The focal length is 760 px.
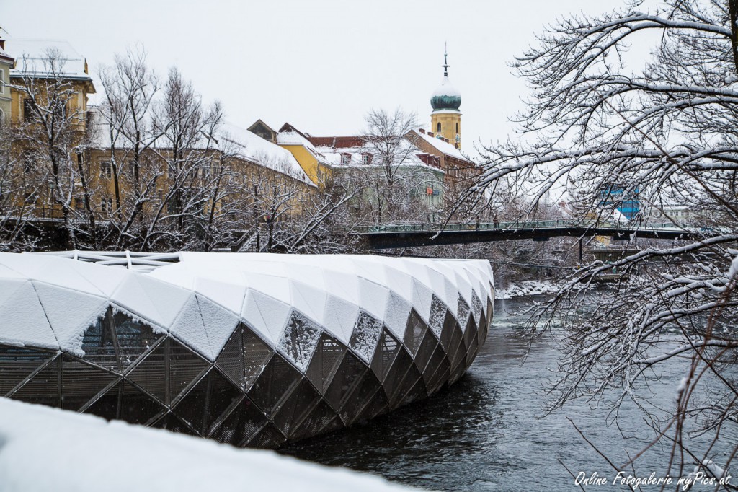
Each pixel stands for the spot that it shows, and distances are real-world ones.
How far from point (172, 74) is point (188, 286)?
2529cm

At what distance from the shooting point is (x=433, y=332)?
24.1 m

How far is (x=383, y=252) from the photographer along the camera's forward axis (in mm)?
57531

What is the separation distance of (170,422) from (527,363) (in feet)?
56.3

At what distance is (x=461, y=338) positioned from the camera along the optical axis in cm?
2669

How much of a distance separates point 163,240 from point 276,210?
6137 millimetres

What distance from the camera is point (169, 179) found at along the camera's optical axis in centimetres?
3672

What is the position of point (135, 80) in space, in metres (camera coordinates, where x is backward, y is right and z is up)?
(-34.84, -10.63, 7.54)

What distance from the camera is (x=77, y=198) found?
1578 inches

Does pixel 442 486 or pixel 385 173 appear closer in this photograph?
pixel 442 486

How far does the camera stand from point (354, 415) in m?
20.5

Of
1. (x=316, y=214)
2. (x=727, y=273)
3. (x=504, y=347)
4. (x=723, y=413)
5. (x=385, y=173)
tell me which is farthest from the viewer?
(x=385, y=173)

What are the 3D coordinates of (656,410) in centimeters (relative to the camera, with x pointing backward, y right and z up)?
(-1950, 734, -418)

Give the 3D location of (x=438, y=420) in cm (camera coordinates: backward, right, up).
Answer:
(-2148, 195, -489)

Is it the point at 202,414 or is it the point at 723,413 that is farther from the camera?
the point at 202,414

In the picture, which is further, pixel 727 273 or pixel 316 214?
pixel 316 214

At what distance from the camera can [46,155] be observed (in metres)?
32.6

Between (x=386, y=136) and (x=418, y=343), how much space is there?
40.1 metres

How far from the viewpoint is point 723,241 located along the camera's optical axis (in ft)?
32.4

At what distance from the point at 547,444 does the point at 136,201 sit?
20882 millimetres

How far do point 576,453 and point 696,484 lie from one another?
120 inches

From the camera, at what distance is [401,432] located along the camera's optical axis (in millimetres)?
20094

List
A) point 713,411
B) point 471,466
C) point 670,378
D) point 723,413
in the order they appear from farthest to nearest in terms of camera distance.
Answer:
point 670,378 → point 471,466 → point 713,411 → point 723,413
